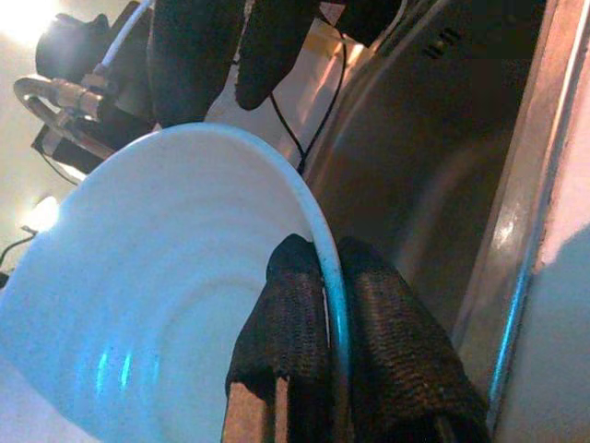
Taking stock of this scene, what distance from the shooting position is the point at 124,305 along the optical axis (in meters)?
0.173

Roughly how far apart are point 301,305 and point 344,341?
1.0cm

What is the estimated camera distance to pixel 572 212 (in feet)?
0.396

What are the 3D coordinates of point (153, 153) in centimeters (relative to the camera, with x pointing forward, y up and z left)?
(14.1, 2.7, 5.5)

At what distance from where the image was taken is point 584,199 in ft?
0.390

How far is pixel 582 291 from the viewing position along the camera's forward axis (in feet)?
0.353

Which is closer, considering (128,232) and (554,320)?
(554,320)

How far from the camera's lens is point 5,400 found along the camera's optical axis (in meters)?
0.154

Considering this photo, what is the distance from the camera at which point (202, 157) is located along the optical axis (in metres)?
0.133

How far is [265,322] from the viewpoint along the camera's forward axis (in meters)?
0.067

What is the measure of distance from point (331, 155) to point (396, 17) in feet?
0.623

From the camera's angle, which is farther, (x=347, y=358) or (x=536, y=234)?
(x=536, y=234)

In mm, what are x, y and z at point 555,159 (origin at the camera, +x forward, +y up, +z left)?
(136, 25, -96)

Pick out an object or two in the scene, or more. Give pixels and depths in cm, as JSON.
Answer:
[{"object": "bowl", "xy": [167, 315], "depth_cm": 16.9}]

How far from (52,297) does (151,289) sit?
4.4cm

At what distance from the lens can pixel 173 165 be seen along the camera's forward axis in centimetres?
14.3

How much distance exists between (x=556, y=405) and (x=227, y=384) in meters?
0.093
